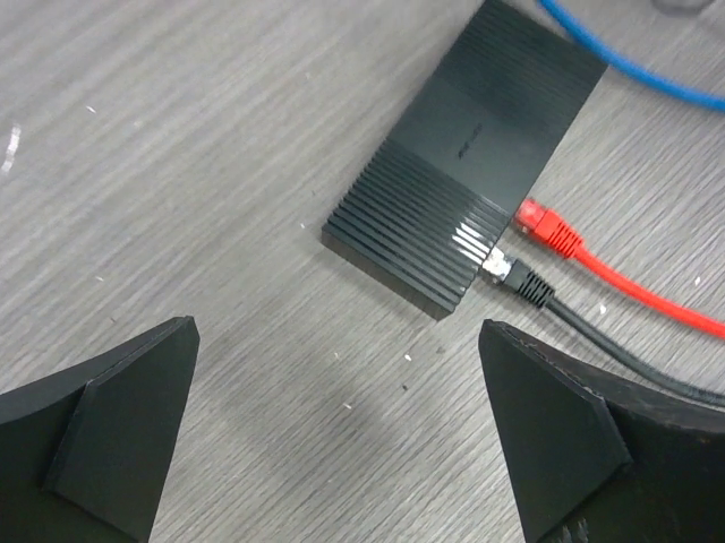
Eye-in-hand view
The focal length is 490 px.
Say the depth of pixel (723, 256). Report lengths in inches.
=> It's about 9.5 inches away.
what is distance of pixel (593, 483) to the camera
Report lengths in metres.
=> 0.086 metres, roughly.
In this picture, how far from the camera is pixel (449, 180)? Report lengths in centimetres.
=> 21.3 centimetres or so.
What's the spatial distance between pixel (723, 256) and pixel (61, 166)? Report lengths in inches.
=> Roughly 12.7 inches.
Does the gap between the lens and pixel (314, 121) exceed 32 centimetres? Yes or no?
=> no
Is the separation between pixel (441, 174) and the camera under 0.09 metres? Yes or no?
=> no
